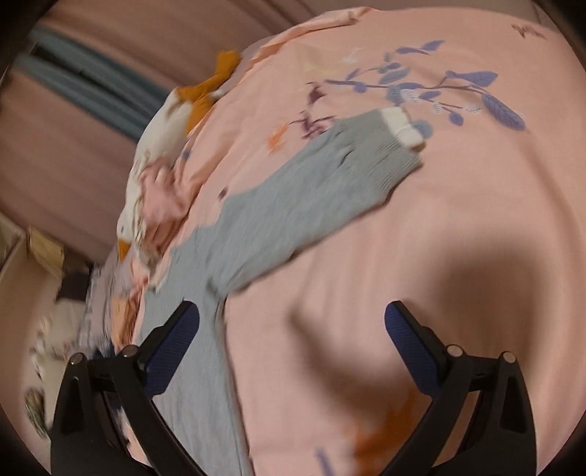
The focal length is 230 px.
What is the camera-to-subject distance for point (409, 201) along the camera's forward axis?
11.3 cm

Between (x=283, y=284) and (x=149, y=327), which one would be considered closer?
(x=283, y=284)

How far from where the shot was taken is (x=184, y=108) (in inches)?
18.49

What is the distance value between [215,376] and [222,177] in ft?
0.780

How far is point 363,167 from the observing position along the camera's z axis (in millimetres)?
143

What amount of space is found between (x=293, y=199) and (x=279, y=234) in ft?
0.098

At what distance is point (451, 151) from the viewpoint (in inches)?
4.01

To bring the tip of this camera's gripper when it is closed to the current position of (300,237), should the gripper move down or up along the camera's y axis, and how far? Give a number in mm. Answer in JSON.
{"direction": "up", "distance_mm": 38}

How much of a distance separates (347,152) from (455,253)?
0.106 meters

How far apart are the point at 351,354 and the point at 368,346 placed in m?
0.011

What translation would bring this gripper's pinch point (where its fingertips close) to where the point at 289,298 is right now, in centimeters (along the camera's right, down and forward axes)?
(-0.4, 0.3, 1.6)

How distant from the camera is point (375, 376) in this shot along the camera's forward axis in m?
0.093

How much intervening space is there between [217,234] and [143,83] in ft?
4.064

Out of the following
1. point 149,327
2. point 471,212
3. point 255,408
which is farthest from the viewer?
point 149,327

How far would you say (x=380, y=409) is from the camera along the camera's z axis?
0.272 feet

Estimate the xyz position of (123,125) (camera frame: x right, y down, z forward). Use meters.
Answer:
(-0.966, -0.647, 0.874)

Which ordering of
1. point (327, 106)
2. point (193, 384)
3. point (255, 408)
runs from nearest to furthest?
point (255, 408), point (193, 384), point (327, 106)

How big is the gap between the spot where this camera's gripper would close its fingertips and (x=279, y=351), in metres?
0.039

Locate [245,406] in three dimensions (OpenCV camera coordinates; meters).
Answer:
(-0.037, 0.127, 0.133)

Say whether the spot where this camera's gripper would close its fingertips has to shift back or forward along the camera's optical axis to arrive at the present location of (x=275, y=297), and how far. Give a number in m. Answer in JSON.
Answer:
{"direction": "forward", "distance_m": 0.024}

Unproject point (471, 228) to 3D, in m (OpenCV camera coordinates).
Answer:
(0.088, -0.005, 0.086)

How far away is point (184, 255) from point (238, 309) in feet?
0.465

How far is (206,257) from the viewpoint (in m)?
0.230

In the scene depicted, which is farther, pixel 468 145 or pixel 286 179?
pixel 286 179

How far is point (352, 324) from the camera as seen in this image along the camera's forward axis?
0.111 m

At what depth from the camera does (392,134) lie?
13.4cm

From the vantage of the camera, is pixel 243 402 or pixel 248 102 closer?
pixel 243 402
